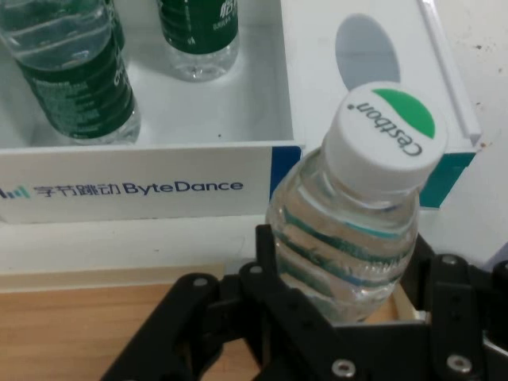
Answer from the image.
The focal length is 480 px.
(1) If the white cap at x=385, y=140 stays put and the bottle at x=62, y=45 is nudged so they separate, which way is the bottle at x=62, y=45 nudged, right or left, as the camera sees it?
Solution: left
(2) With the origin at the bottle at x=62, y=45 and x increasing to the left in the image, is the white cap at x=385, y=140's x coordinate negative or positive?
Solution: negative
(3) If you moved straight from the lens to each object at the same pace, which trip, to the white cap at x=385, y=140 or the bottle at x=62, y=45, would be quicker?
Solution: the white cap
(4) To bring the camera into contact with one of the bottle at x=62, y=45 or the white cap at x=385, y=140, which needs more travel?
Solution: the bottle
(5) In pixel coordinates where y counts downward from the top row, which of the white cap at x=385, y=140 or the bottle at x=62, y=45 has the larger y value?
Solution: the white cap
